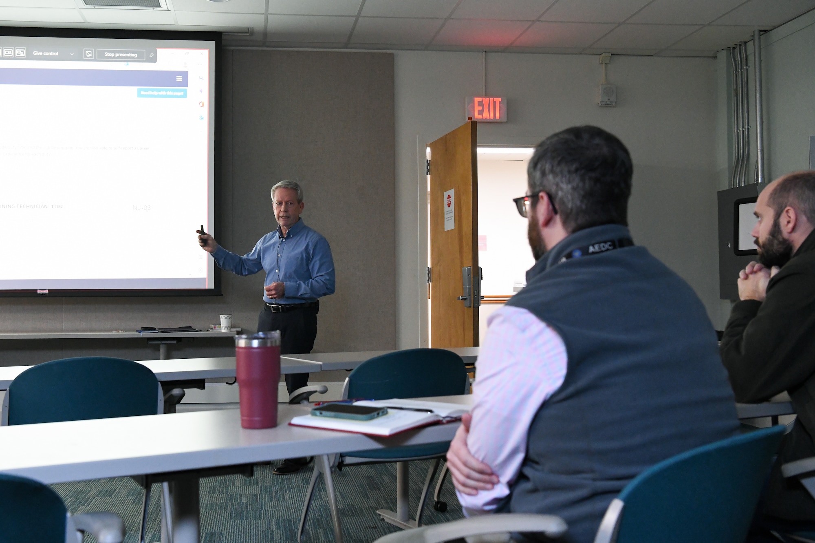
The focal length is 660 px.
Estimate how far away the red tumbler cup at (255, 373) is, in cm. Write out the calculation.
Opposite edges: (258, 332), (259, 428)
Actual size across the line of sight ≈ 17.4 cm
Apparent size = √((259 − 258)² + (428 − 332)²) = 96 px
Distance from the camera = focal length × actual size ÷ apparent size = 660 × 17.4 ÷ 96 = 119.6 cm
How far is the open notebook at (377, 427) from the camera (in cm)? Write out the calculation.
Opposite edges: (290, 421), (469, 410)
Actual size across the line of sight ≈ 34.1 cm
Apparent size = √((469 − 290)² + (421 − 410)²) = 179 px
Distance from the camera = focal length × actual size ÷ apparent size = 660 × 34.1 ÷ 179 = 125.7 cm
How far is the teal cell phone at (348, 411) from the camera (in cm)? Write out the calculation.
Opposite edges: (313, 408), (384, 415)
Actual size across the line of sight ≈ 13.8 cm
Apparent size = √((384 − 313)² + (415 − 408)²) = 71 px
Distance from the camera = focal length × actual size ÷ apparent size = 660 × 13.8 ÷ 71 = 128.3 cm
